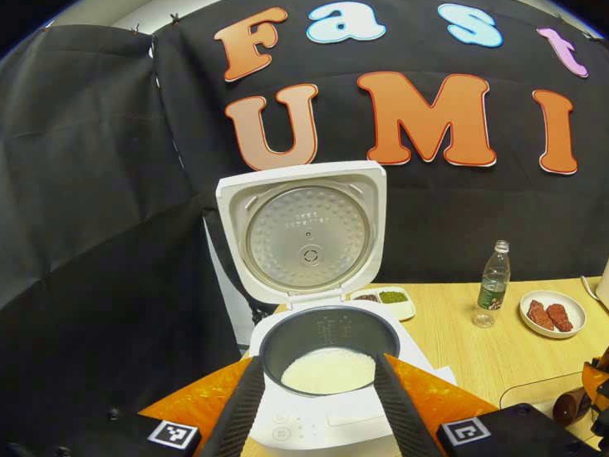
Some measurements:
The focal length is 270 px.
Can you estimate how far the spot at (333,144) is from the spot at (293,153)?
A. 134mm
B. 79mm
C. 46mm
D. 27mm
A
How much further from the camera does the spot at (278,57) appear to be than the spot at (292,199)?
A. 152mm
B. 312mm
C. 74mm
B
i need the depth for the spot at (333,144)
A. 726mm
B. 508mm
A
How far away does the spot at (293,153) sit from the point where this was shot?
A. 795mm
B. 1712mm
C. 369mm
A
